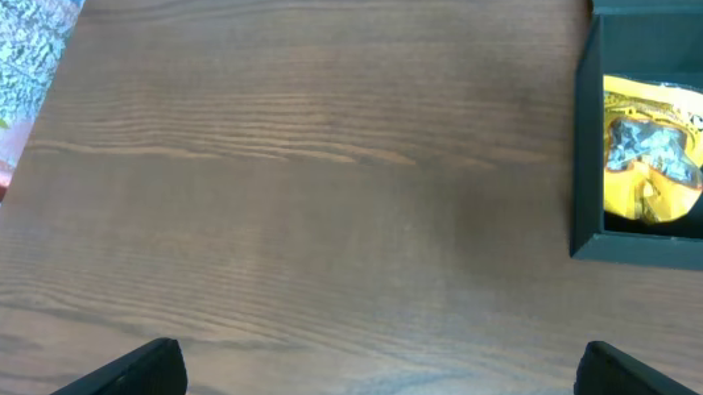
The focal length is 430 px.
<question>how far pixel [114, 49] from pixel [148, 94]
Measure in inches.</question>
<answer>Approx. 4.2 inches</answer>
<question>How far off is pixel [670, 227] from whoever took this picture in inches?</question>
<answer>Approx. 12.9 inches</answer>
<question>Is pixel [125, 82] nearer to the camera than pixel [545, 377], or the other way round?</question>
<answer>Pixel [545, 377]</answer>
